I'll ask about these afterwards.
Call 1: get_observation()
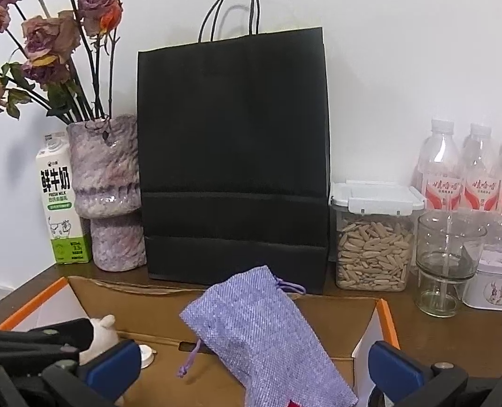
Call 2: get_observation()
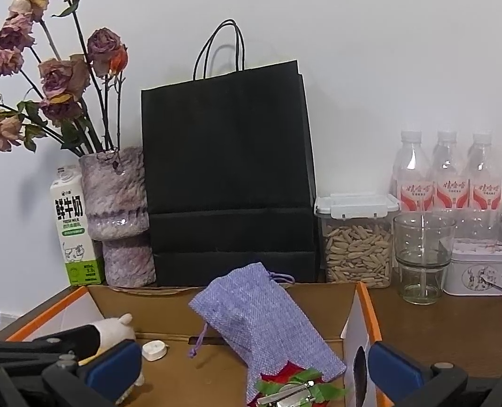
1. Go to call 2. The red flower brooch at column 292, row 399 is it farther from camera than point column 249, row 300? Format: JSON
{"answer": false}
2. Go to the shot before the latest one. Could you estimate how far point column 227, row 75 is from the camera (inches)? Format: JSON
{"answer_in": 16.2}
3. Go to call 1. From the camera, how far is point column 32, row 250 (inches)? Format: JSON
{"answer_in": 28.9}
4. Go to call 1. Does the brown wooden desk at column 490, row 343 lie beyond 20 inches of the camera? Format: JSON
{"answer": false}
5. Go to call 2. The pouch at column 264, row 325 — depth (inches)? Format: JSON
{"answer_in": 11.4}
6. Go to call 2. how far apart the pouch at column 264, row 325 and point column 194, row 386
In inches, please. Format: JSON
{"answer_in": 3.7}
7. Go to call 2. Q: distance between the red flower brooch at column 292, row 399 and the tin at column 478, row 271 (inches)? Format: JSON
{"answer_in": 13.5}
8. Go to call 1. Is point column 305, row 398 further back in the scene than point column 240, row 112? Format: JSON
{"answer": false}
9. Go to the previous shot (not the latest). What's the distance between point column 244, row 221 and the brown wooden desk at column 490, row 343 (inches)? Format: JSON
{"answer_in": 13.1}
